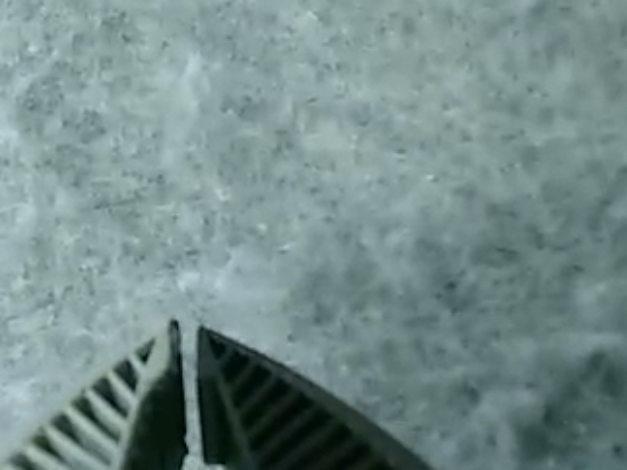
Estimate depth: the spot at pixel [420, 24]. [centimeters] Just the number.
16

How far is the spot at pixel [556, 136] from where the picture was taken? [centimeters] Just the number.
15

Let me know the depth of the spot at pixel [35, 2]. [centimeters] Just the number.
17

The spot at pixel [451, 302] from the spot at pixel [420, 24], distance? [centimeters] Just the number.
5

How far off is the spot at pixel [602, 214] from whoever took this picture? [centimeters] Just the number.
15

Which one is more in the foreground, the spot at pixel [451, 302] or the spot at pixel [402, 463]?
spot at pixel [402, 463]

